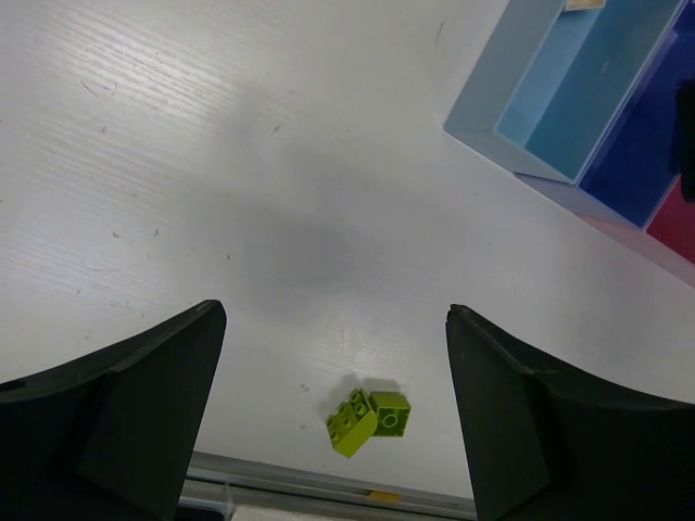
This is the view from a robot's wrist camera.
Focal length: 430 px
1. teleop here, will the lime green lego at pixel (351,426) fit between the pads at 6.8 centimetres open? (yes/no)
yes
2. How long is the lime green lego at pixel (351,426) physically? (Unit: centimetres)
4.7
